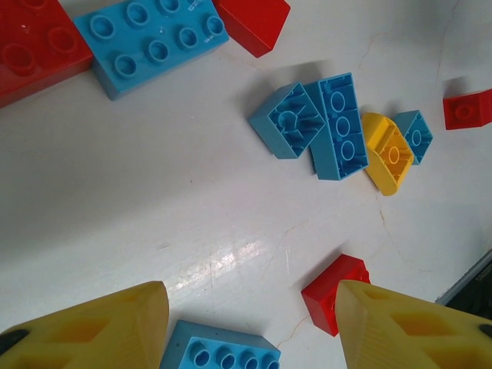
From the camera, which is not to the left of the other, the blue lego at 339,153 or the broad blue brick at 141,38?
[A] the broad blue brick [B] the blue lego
[B]
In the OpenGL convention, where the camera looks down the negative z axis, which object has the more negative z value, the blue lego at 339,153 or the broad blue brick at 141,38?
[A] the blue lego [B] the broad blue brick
[A]
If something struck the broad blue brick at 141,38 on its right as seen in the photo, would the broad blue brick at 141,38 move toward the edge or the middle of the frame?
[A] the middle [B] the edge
[B]
